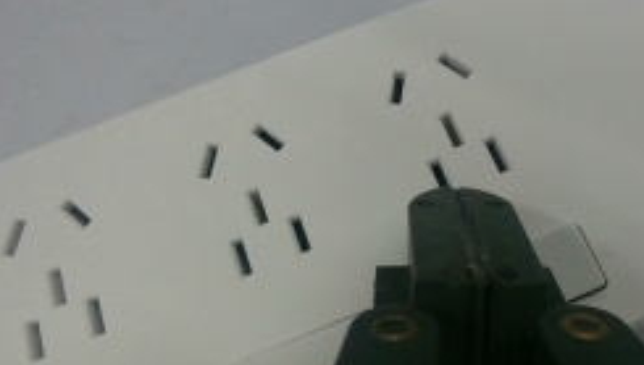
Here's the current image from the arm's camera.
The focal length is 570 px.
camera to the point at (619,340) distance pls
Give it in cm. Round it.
6 cm
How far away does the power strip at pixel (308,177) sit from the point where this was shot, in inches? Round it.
5 in
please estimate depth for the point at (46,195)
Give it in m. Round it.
0.13 m
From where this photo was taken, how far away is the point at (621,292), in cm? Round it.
10 cm
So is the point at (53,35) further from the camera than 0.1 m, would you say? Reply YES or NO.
YES
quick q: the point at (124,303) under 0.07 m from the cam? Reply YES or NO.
NO
